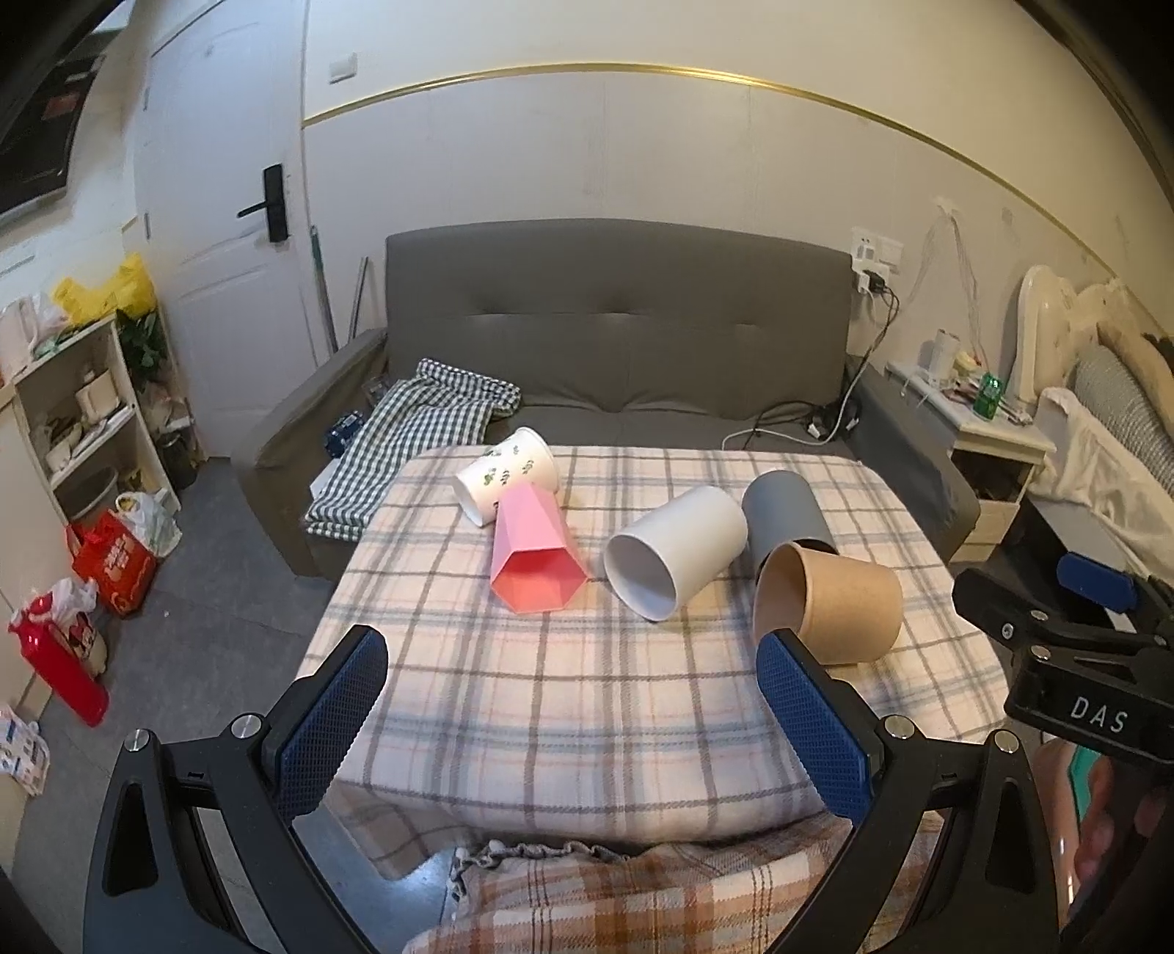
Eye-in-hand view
The true length of the plain white cup seen at (670, 568), not its pixel size, is 0.12 metres.
The camera depth at the checked cloth seen at (413, 412) is 0.91 metres.
The plain white cup seen at (670, 568) is roughly 0.07 metres across.
The camera depth at the brown paper cup seen at (841, 604) is 0.24 metres.
